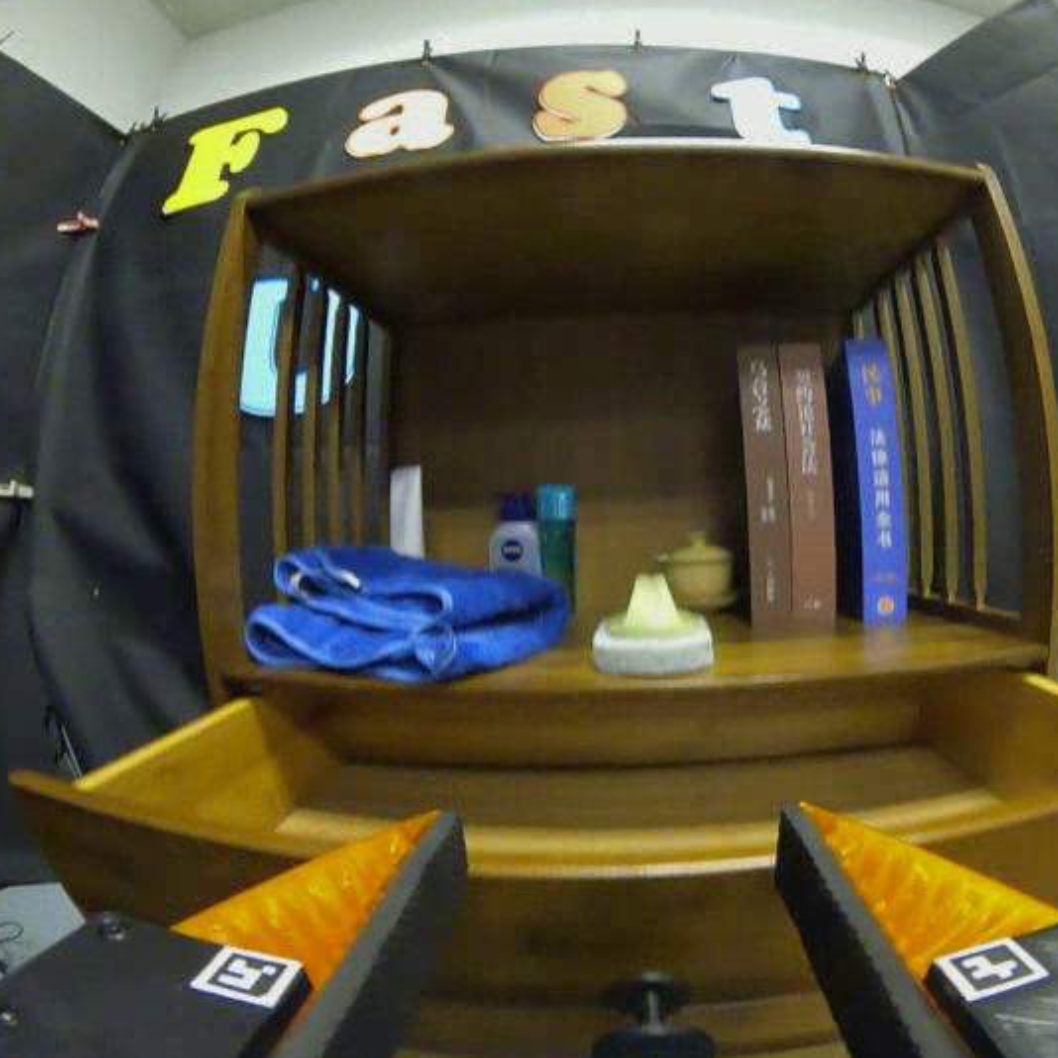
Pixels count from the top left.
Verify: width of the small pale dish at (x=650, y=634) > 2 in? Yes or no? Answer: yes
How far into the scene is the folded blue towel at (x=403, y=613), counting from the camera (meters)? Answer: 0.387 m
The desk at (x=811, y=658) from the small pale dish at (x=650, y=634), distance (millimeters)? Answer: 104 mm
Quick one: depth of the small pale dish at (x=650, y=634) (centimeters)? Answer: 38.1 cm
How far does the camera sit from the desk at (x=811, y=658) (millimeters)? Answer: 392 mm
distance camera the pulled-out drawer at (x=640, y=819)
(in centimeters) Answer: 37.6 cm
